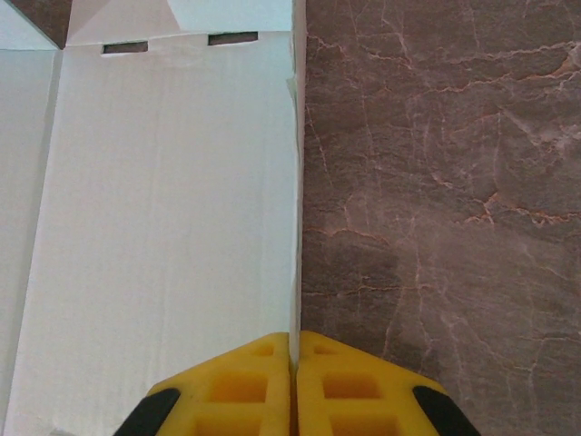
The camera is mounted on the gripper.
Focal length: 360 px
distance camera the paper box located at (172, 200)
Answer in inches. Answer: 4.9
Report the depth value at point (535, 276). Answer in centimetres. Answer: 10.4
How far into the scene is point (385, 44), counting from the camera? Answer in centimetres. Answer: 12.5
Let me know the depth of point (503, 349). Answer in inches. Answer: 4.0
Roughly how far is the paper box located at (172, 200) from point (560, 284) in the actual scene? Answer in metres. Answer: 0.125
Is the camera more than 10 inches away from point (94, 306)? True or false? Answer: False
